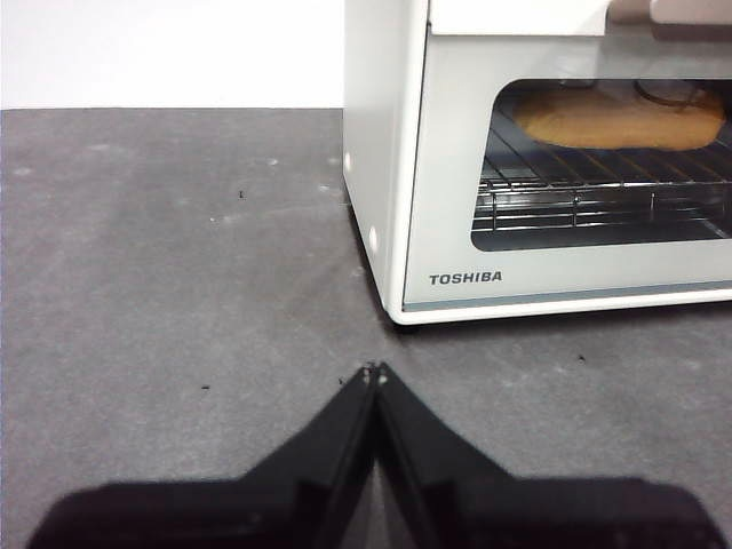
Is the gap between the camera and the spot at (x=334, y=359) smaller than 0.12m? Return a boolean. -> false
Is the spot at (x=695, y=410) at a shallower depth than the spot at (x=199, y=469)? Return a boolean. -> false
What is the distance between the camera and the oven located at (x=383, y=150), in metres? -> 0.269m
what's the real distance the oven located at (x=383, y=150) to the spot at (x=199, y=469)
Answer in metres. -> 0.177m
